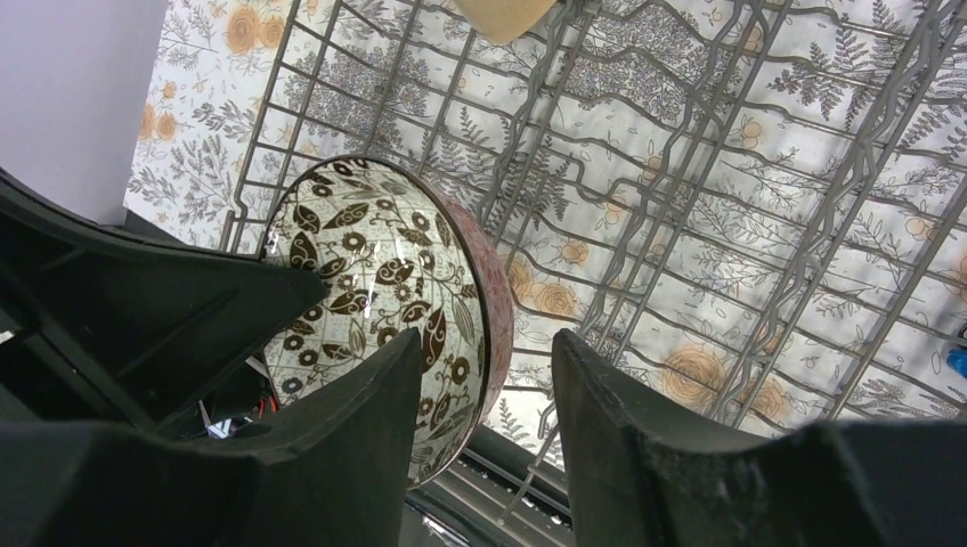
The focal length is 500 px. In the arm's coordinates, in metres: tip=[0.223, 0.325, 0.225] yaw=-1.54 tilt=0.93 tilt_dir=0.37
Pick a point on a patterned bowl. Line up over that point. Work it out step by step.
Patterned bowl: pixel (397, 250)
Where the gripper would land: (613, 298)
Offset right in the image: about -0.060 m
Offset up in the image: about 0.030 m
Image right, in the arm's axes = (cos(yaw), sin(yaw)) = (cos(-1.54), sin(-1.54)) = (0.031, -1.000)
Image up, in the arm's axes = (-sin(yaw), cos(yaw)) = (1.000, 0.031)
Move = offset right * image right + offset up * image up = -0.060 * (0.031, -1.000) + 0.030 * (1.000, 0.031) = (0.028, 0.061) m
New position = tip + move = (0.223, 0.325) + (0.028, 0.061) = (0.251, 0.386) m
Distance to move = sqrt(0.028^2 + 0.061^2) = 0.067 m
Lined up before the move (within 0.02 m)? 0.067 >= 0.02, so no
